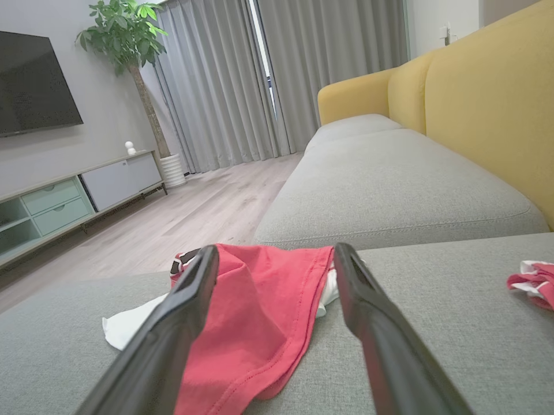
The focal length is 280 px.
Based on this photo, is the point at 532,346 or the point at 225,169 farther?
the point at 225,169

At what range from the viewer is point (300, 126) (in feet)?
11.64

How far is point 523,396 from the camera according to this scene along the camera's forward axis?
166 millimetres

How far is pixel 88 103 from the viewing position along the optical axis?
2697 millimetres

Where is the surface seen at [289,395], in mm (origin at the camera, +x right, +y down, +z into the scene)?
(9, 140, 200)

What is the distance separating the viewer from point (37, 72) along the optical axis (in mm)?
2189

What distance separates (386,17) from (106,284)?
139.15 inches

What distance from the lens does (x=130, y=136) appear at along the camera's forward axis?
3.12 m

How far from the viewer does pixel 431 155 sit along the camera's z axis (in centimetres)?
81.7

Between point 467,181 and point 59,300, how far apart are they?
2.655ft

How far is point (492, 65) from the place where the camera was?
698 mm

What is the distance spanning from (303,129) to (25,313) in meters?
3.38

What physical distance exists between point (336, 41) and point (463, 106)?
2685 mm

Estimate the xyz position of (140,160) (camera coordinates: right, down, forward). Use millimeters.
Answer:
(-1305, -448, 2738)

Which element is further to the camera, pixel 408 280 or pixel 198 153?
pixel 198 153

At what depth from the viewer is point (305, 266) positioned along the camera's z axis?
1.044 ft

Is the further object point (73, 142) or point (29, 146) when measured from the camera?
point (73, 142)
